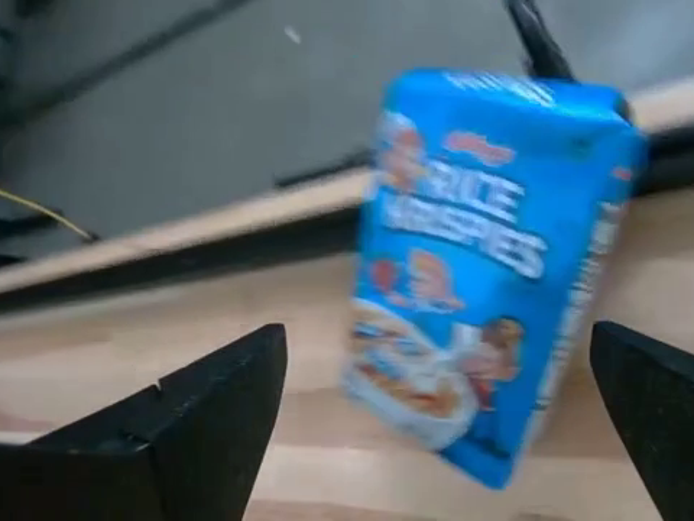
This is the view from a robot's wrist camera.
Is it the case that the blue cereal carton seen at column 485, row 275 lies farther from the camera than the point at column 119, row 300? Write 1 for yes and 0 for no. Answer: 0
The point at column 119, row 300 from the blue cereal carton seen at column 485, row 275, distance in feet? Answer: 1.0 ft
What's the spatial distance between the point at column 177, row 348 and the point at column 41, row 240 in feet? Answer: 8.3 ft
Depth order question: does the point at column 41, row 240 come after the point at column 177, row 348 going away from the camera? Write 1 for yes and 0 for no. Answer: 1
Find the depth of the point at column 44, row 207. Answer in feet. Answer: 8.2 ft
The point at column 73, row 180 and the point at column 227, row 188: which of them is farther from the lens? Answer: the point at column 73, row 180
